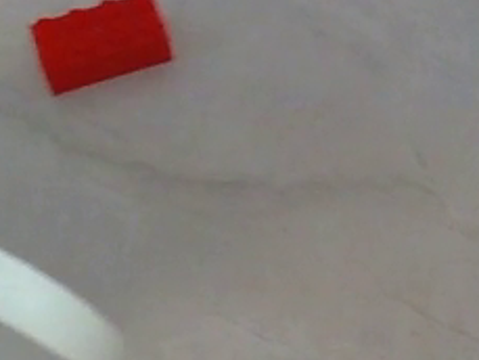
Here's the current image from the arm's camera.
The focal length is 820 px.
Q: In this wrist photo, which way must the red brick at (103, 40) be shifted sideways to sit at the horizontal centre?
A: Right
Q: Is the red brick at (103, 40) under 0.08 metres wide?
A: Yep
